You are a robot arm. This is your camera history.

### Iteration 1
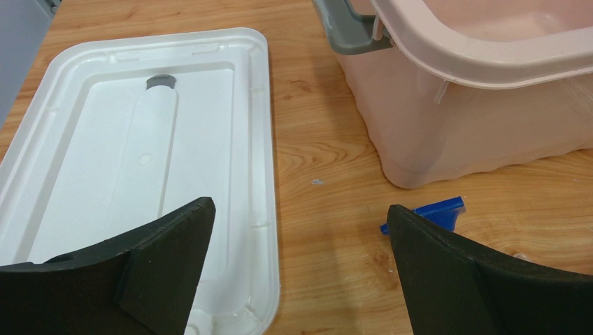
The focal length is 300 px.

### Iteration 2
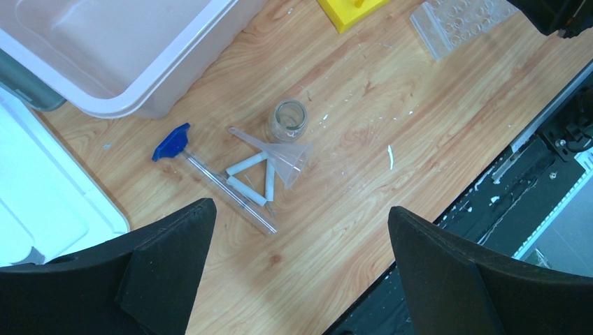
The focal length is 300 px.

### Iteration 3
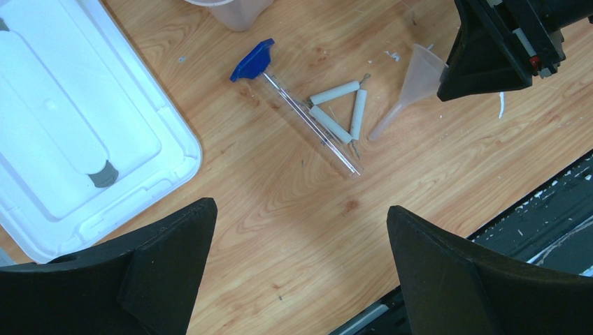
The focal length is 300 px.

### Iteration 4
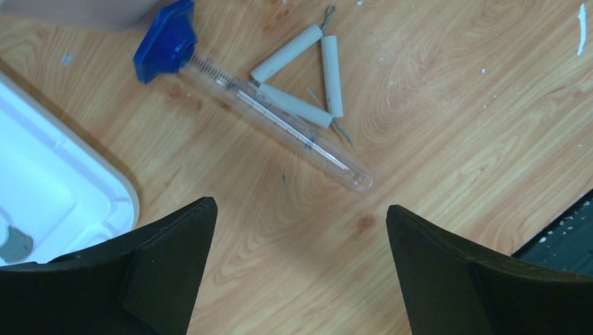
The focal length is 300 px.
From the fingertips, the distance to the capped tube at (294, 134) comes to 8.1 cm.
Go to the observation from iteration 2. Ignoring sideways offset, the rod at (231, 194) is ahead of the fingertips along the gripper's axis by 13.4 cm.
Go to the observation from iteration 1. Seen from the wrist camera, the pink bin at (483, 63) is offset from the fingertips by 6.0 cm to the right.
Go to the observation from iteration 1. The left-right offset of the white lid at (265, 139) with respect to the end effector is 3.0 cm to the left.
